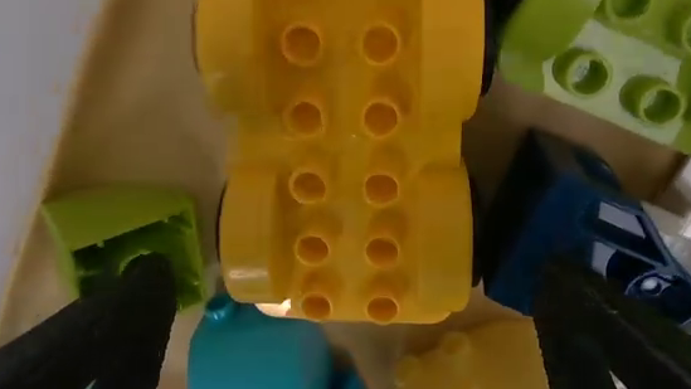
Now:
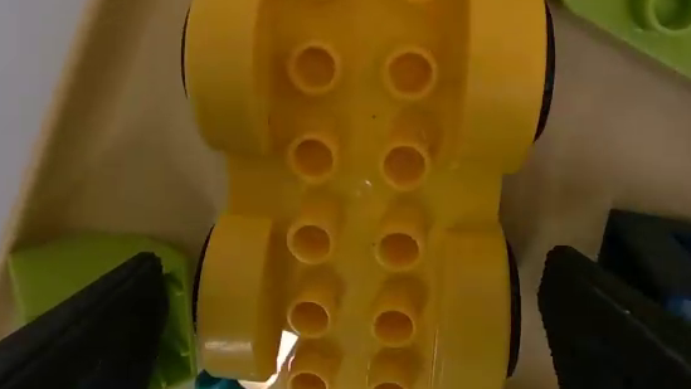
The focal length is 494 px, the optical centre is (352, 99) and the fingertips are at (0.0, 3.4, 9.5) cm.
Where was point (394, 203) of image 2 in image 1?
[375, 150]
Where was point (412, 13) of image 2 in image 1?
out of view
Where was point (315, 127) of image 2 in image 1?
[306, 93]
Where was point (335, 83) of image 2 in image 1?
[320, 56]
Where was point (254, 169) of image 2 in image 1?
[259, 130]
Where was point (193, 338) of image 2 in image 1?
[203, 270]
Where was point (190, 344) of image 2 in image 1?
[201, 275]
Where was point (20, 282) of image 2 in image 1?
[57, 224]
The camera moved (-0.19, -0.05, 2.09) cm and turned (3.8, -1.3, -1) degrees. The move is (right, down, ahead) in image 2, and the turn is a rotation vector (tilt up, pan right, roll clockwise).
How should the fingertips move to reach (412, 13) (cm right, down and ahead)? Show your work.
Match in image 1: out of view, so can't triangulate
Depth by eye ≈ 7.6 cm
Right of the camera = (x - centre x) * depth / focal length = (412 - 352) * 7.6 / 494 = 0.9 cm
Down from the camera = (y - centre y) * depth / focal length = (13 - 99) * 7.6 / 494 = -1.3 cm
Offset = (right, down, depth) - fingertips = (0.9, -1.3, 7.6) - (0.0, 3.4, 9.5) = (0.9, -4.7, -1.9) cm
Between the fingers? no
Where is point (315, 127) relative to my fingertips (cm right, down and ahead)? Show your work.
Match in image 1: (306, 93)
Lens distortion: small
Corrected for the turn = (306, 93) rotated by (-3.8, 1.3, 1) degrees = (317, 125)
Parallax in x = 317 - 315 = 2 px, too small to triangulate
Depth by eye ≈ 8.3 cm
Right of the camera = (x - centre x) * depth / focal length = (315 - 352) * 8.3 / 494 = -0.6 cm
Down from the camera = (y - centre y) * depth / focal length = (127 - 99) * 8.3 / 494 = 0.5 cm
Offset = (right, down, depth) - fingertips = (-0.6, 0.5, 8.3) - (0.0, 3.4, 9.5) = (-0.6, -2.9, -1.2) cm
Between the fingers? no
